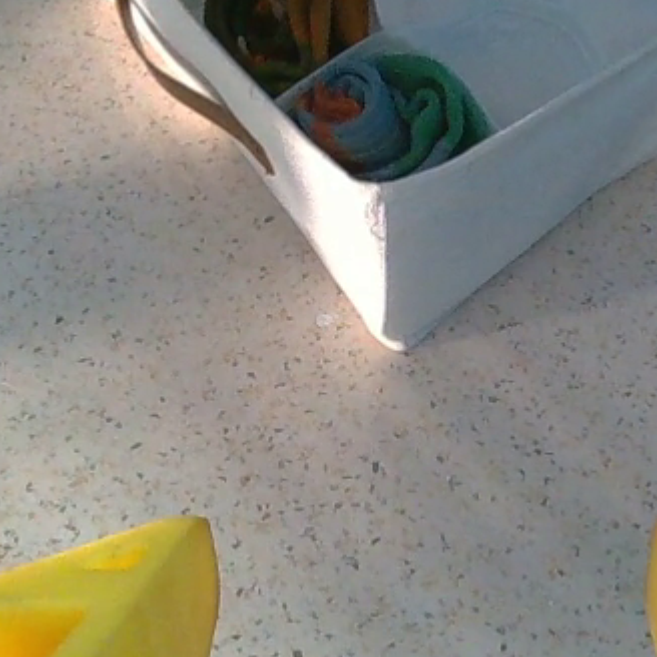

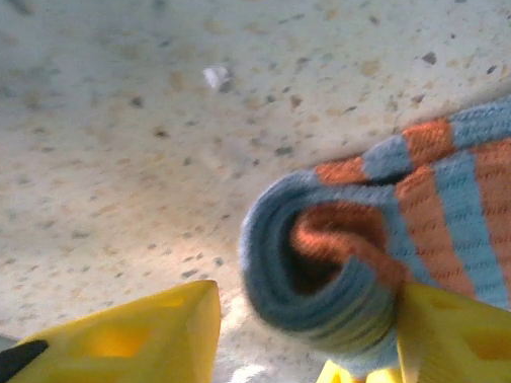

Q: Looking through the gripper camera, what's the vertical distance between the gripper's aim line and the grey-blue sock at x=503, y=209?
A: 0.023 metres up
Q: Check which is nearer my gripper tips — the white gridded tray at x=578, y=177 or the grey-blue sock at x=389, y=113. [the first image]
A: the grey-blue sock
